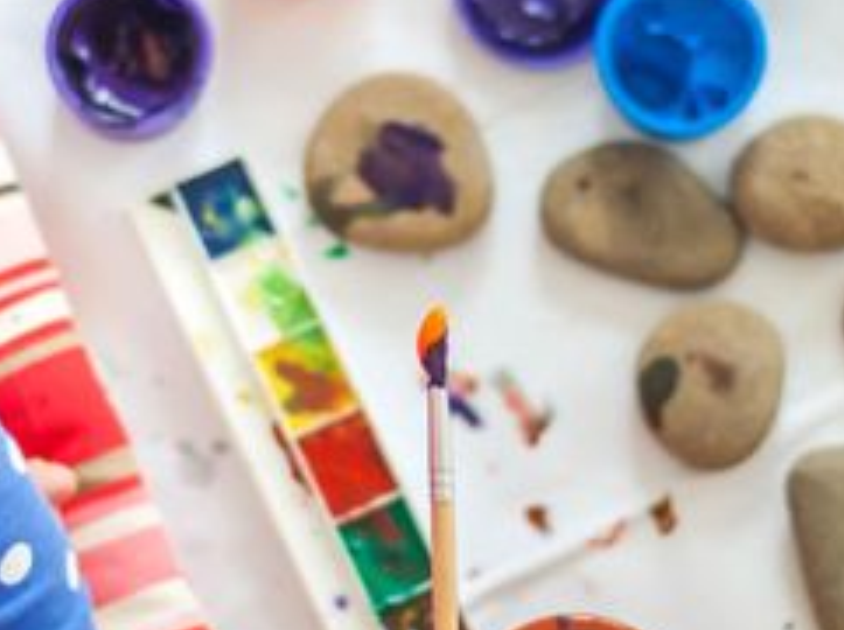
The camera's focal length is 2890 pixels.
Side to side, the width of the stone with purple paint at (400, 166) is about six centimetres.
